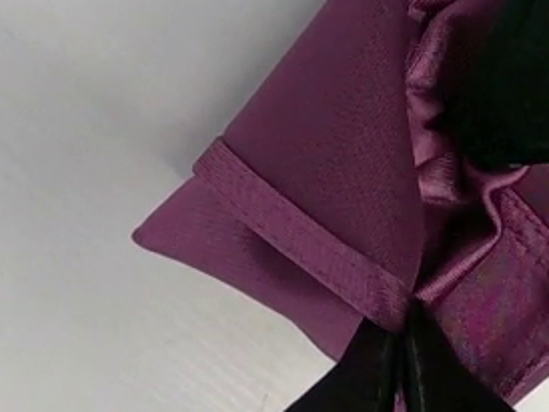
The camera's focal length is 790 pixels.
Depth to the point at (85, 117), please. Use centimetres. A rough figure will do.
17
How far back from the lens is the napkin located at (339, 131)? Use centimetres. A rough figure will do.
13
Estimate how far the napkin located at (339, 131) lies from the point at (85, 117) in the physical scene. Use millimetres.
62
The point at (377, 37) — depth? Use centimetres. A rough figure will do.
13
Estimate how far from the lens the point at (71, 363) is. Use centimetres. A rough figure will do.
19
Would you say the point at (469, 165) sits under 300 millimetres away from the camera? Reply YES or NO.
YES.
